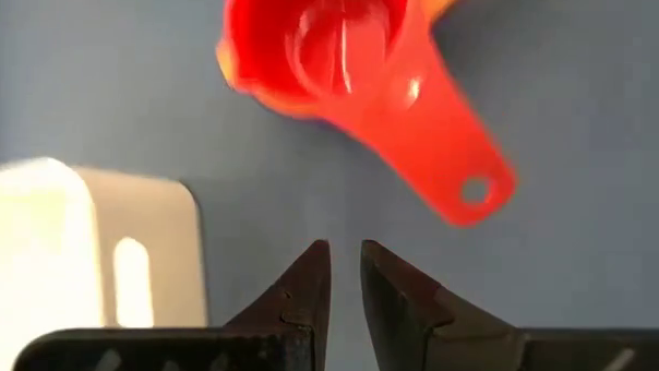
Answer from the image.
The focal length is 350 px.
Query: Is the closest approach of the TCP's axis to the orange measuring cup located at x=330, y=54 within 0.99 in?
Options: No | Yes
Result: No
Query: What's the forward offset of the orange measuring cup located at x=330, y=54 from the fingertips along the tool axis?
Options: 3.5 in | 2.3 in
Result: 3.5 in
